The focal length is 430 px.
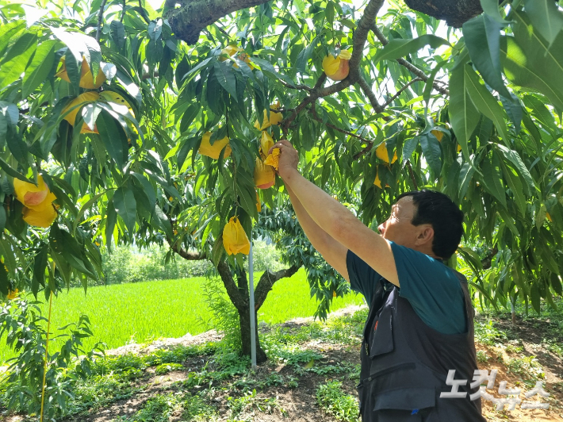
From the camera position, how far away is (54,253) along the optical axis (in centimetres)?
103

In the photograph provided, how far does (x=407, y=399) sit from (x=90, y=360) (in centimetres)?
262

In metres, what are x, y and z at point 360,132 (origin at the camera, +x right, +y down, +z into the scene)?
(0.25, -0.25, 1.36)

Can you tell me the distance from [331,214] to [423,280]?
25 cm

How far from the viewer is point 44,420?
2779mm

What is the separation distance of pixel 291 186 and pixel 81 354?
4.80m

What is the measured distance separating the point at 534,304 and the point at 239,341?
9.33 ft

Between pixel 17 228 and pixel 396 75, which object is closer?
pixel 17 228

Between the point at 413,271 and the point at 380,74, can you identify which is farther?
the point at 380,74

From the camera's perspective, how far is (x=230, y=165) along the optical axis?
1.16 metres

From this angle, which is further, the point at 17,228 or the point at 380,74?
the point at 380,74

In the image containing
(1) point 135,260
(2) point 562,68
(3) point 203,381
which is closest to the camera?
(2) point 562,68

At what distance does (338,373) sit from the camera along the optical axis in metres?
3.74

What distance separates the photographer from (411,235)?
3.85 ft

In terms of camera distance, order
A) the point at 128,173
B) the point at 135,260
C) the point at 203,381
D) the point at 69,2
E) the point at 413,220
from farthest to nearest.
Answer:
1. the point at 135,260
2. the point at 203,381
3. the point at 69,2
4. the point at 413,220
5. the point at 128,173

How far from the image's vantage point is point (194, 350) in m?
4.57

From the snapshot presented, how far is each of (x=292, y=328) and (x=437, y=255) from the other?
481cm

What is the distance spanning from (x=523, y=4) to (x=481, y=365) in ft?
13.7

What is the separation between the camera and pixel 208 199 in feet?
4.72

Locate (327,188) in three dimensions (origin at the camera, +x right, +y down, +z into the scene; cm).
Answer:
(41, -20, 388)

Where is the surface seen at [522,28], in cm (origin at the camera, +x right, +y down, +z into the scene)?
(22, -17, 40)

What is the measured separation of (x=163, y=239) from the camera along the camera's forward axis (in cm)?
430

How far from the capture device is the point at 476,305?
5.99 metres
